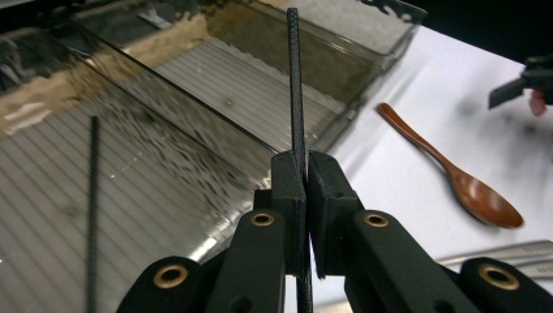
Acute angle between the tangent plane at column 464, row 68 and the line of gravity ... 90°
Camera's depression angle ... 51°
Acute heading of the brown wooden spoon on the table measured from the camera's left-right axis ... 65°
